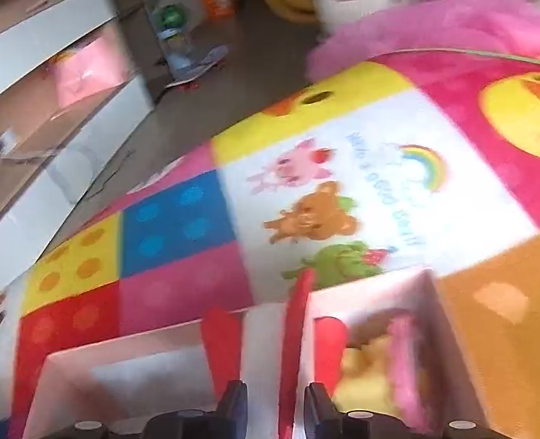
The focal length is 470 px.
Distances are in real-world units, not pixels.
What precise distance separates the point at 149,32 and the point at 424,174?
240.2 centimetres

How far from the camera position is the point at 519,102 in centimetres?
35.6

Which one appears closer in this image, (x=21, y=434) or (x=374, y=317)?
(x=374, y=317)

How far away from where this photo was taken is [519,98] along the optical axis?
359mm

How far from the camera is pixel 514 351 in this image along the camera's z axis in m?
0.224

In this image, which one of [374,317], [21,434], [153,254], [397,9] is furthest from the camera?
[397,9]

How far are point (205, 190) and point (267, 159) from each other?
60mm

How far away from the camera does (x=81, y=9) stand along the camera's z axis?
72.26 inches

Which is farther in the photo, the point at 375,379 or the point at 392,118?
the point at 392,118

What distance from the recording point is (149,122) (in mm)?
2183

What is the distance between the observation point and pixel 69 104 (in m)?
2.026

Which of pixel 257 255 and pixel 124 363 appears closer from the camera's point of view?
pixel 124 363

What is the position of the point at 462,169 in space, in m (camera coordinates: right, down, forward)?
(0.145, -0.041, 0.331)

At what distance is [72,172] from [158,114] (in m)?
0.691

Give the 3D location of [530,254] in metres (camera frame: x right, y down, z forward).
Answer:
(0.170, 0.018, 0.269)

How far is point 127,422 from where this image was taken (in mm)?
228

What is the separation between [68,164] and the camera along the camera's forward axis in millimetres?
1661

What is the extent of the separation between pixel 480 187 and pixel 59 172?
159.9cm

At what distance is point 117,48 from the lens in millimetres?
2075

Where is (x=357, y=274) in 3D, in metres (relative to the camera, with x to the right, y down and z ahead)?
(0.057, 0.035, 0.300)

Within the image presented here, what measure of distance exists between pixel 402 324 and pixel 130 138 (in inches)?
82.05

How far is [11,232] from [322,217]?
4.424 feet

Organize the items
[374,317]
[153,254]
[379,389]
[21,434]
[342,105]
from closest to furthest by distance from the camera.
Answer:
[379,389] < [374,317] < [21,434] < [153,254] < [342,105]
